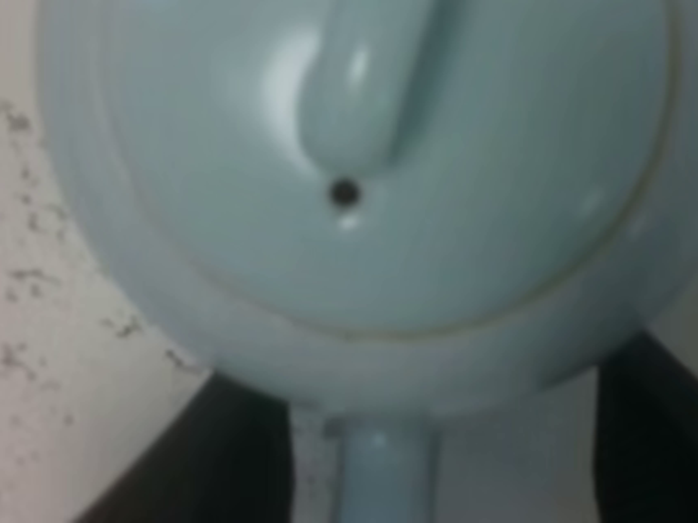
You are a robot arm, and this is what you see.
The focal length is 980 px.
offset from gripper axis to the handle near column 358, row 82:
Left 0.7 centimetres and up 5.0 centimetres
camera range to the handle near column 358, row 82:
7.2 centimetres
